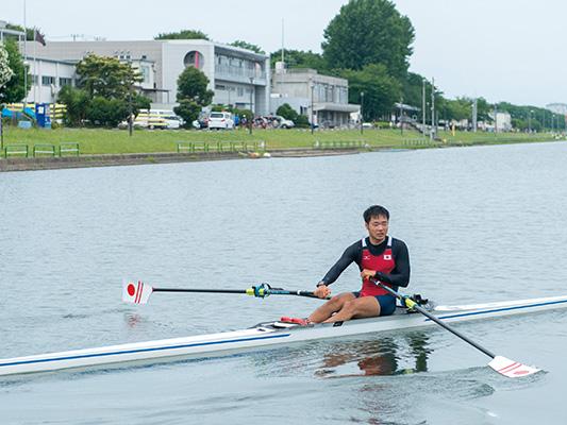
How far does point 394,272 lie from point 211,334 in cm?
266

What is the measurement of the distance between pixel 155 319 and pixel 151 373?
401cm

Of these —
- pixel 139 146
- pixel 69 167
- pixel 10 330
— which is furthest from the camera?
pixel 139 146

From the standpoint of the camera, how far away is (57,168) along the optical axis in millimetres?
58207

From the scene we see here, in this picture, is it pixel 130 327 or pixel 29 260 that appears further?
pixel 29 260

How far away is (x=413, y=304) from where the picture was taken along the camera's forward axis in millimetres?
14338

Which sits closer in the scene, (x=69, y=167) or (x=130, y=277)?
(x=130, y=277)

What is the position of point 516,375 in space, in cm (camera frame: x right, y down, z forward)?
(282, 198, 1330)

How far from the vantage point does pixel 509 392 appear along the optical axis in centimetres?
1286

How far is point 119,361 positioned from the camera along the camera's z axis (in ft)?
44.0

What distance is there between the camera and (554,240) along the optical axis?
29.1 meters

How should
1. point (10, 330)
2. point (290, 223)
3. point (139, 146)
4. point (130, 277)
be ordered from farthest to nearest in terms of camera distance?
point (139, 146) > point (290, 223) > point (130, 277) > point (10, 330)

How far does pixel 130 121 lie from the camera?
74877 millimetres

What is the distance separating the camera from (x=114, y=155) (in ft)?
210

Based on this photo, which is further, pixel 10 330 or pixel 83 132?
pixel 83 132

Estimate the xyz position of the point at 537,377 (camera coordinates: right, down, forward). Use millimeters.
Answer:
(3157, 2055, 13633)

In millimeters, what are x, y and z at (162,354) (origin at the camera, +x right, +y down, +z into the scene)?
(-1524, 1785, 13668)

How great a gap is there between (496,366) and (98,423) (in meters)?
5.05

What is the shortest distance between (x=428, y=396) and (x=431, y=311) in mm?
3193

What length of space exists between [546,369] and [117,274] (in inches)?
412

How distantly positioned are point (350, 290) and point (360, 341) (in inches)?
218

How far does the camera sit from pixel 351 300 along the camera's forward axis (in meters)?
14.6

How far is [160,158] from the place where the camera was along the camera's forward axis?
68759mm
